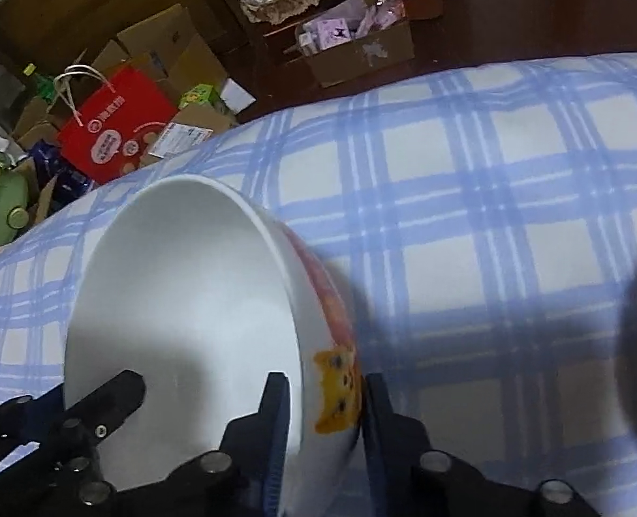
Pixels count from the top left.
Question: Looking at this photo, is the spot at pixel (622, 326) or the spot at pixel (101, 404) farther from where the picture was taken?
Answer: the spot at pixel (101, 404)

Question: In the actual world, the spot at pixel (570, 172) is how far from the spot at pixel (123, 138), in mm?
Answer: around 811 mm

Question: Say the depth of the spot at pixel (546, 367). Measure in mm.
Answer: around 119 mm

